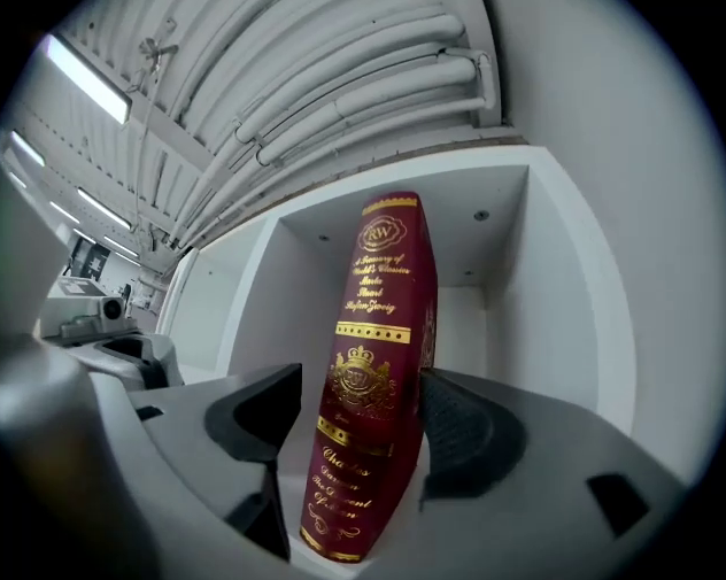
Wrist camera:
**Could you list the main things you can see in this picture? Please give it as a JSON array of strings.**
["dark red book with gold lettering", "white shelf", "gripper fingers", "ceiling pipes", "ceiling lights"]

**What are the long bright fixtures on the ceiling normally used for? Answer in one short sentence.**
They are used to light up the room.

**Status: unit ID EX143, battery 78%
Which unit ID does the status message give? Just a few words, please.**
EX143

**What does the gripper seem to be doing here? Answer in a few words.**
Gripping an item at a shelf

**how far apart the book at pixel [368, 400] and the surface at [269, 229]
A rough figure will do. Tell me briefly.**
I'd say 21 cm.

**how far away is the book at pixel [368, 400] from the camera in this shot
A rough figure will do. Tell me briefly.**
Estimated at 8 cm.

